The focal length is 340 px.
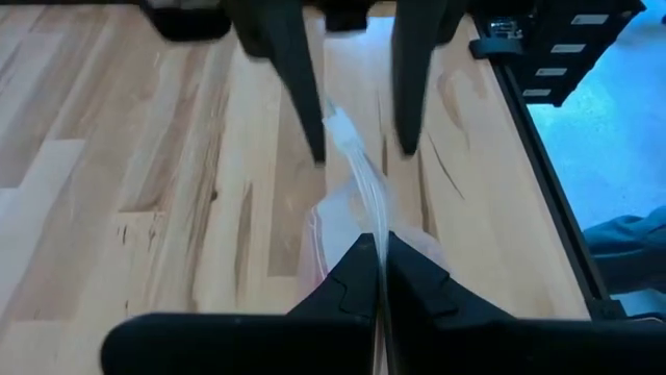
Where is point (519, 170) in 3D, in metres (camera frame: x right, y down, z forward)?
(0.166, -0.019, 0.301)

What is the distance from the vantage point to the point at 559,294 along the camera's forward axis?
244mm

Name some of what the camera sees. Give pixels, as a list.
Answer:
- thin upright sheet [359, 172]

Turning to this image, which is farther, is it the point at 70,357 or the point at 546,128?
the point at 546,128

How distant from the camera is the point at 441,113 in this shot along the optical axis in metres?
0.336

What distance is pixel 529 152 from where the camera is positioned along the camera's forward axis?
1.021 ft

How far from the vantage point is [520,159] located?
0.307 metres

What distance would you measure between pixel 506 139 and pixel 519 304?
15.7 centimetres

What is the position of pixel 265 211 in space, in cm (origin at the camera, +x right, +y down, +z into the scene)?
(-5.8, 1.7, 27.8)

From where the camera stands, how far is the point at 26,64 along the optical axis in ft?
1.211

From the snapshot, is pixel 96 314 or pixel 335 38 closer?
pixel 96 314

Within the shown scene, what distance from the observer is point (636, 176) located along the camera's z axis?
3.888ft

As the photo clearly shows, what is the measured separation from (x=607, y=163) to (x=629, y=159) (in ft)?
0.292

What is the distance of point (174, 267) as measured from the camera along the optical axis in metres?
0.252

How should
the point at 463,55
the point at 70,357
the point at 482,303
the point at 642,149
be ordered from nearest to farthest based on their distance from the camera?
the point at 482,303 < the point at 70,357 < the point at 463,55 < the point at 642,149

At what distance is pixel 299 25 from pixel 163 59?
0.326m

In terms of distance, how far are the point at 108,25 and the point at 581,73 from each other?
0.673 m

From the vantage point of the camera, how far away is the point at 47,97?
0.344m
